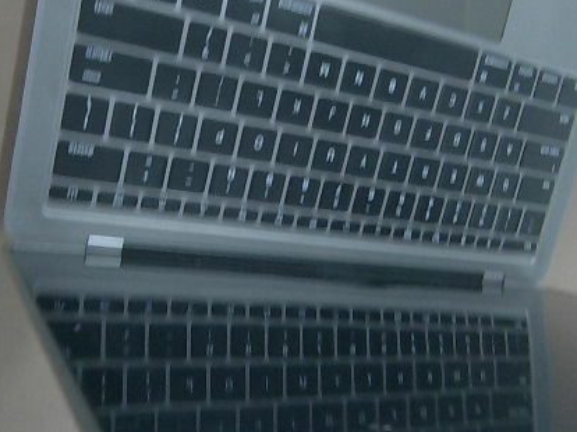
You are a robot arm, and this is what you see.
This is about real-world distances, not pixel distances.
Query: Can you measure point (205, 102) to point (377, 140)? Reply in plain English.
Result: The vector from point (205, 102) to point (377, 140) has a length of 9.0 centimeters.
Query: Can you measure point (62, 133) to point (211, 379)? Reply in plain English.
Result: The vector from point (62, 133) to point (211, 379) has a length of 11.5 centimeters.
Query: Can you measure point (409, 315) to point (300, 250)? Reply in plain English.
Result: The vector from point (409, 315) to point (300, 250) has a length of 5.9 centimeters.
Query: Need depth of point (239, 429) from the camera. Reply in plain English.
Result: Seen from the camera, point (239, 429) lies at a depth of 18.5 centimeters.
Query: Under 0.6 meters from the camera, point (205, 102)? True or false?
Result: true
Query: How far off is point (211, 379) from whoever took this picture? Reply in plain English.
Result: From where the picture was taken, point (211, 379) is about 20.6 centimeters away.
